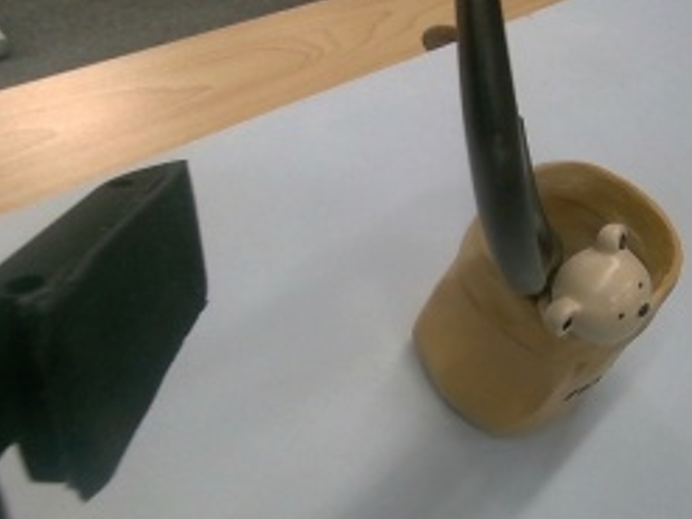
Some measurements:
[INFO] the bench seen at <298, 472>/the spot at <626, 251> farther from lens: The bench seen at <298, 472>
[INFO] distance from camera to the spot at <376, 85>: 14 inches
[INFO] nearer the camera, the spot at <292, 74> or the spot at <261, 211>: The spot at <261, 211>
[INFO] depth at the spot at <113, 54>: 54 inches
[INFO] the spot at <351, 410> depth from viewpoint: 9 inches
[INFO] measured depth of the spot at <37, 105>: 13 inches
